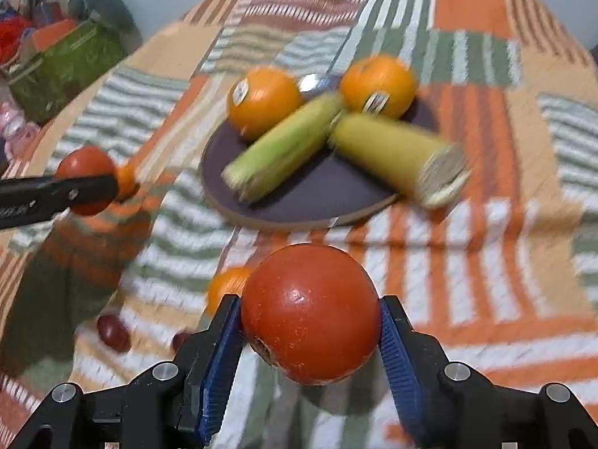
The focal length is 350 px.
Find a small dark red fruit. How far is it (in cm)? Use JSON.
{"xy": [114, 334], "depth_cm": 17.8}
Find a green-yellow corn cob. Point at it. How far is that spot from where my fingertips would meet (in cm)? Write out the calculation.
Where the fingertips would meet: at (310, 316), depth: about 12.9 cm
Green-yellow corn cob: at (256, 173), depth: about 23.2 cm
Ahead = object depth - fingertip depth = 23.2 - 12.9 = 10.3 cm
Right of the fingertips: about -3.6 cm
Down from the fingertips: about -6.7 cm
Straight-line distance = sqrt(ahead^2 + right^2 + down^2) = sqrt(10.3^2 + (-3.6)^2 + (-6.7)^2) = 12.8 cm
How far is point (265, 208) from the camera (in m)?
0.240
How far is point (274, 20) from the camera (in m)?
0.450
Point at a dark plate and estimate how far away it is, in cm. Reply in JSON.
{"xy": [328, 193], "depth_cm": 23.8}
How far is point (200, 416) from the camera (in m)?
0.067
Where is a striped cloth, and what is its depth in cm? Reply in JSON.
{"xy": [552, 273], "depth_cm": 17.2}
